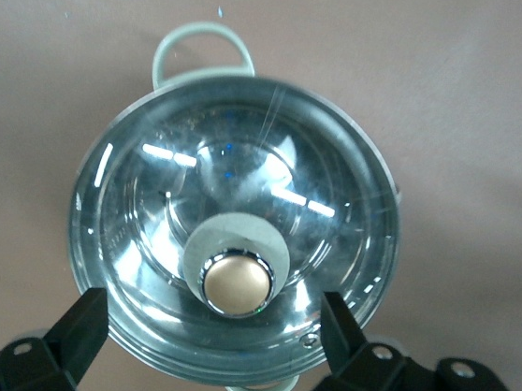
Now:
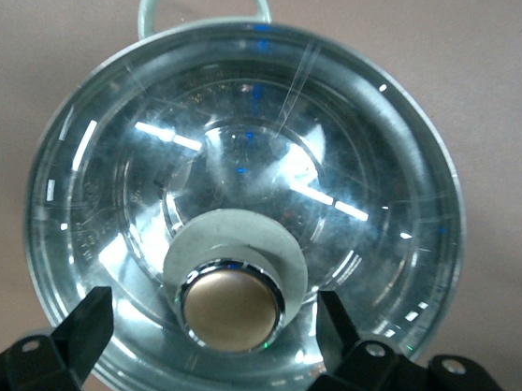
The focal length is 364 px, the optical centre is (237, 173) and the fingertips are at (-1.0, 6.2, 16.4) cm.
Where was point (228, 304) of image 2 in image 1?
[235, 281]
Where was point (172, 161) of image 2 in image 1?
[173, 174]
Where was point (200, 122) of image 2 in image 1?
[195, 141]
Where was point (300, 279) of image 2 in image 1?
[284, 260]
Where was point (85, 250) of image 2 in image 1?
[110, 250]
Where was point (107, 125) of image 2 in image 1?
[124, 152]
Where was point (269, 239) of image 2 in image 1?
[261, 233]
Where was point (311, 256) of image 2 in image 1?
[289, 247]
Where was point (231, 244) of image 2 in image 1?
[234, 238]
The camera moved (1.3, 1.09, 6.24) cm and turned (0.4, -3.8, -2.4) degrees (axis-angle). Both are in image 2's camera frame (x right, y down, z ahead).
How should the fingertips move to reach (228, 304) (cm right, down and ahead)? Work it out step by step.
Same point in image 1: (235, 281)
Lens distortion: small
With the camera's turn undone = (235, 281) rotated by (-0.4, 3.8, 2.4) degrees = (255, 284)
Parallax in x = 255 - 228 = 27 px
Pixels from centre = 255 - 237 = 18 px
Depth = (focal length * move right - pixels from centre * move ahead) / parallax = (364 * 1.3 - 18 * 6.24) / 27 = (473.2 - 112.32) / 27 = 360.88 / 27 = 13.4 cm
Right of the camera = (x - centre x) * depth / focal length = (228 - 237) * 13.4 / 364 = -0.3 cm
Down from the camera = (y - centre y) * depth / focal length = (304 - 173) * 13.4 / 364 = 4.8 cm
From the fingertips = (right, down, depth) - fingertips = (-0.3, 4.8, 13.4) - (-1.0, 6.2, 16.4) = (0.7, -1.4, -3.0) cm
Would the fingertips close on that exact spot? maybe
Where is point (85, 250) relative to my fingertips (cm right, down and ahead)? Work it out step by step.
Same point in image 1: (110, 250)
Lens distortion: small
With the camera's turn undone = (110, 250) rotated by (-0.4, 3.8, 2.4) degrees = (133, 246)
Parallax in x = 133 - 85 = 48 px
Pixels from centre = 133 - 237 = -104 px
Depth = (focal length * move right - pixels from centre * move ahead) / parallax = (364 * 1.3 - (-104) * 6.24) / 48 = (473.2 - (-648.96)) / 48 = 1122.16 / 48 = 23.4 cm
Right of the camera = (x - centre x) * depth / focal length = (85 - 237) * 23.4 / 364 = -9.8 cm
Down from the camera = (y - centre y) * depth / focal length = (250 - 173) * 23.4 / 364 = 5.0 cm
From the fingertips = (right, down, depth) - fingertips = (-9.8, 5.0, 23.4) - (-1.0, 6.2, 16.4) = (-8.8, -1.2, 7.0) cm
Would the fingertips close on that exact spot? no
